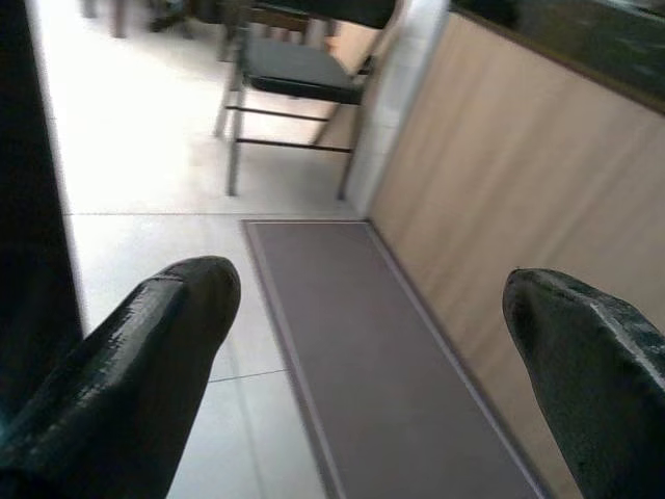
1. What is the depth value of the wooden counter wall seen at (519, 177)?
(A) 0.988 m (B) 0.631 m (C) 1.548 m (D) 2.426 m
(A)
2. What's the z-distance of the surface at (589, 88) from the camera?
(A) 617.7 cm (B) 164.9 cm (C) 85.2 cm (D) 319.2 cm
(C)
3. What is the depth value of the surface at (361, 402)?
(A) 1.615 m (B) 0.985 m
(B)
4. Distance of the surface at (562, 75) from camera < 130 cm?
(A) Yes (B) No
(A)
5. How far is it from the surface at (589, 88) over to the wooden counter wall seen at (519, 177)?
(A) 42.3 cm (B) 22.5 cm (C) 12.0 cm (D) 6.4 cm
(B)
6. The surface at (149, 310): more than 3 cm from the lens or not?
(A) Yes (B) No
(A)
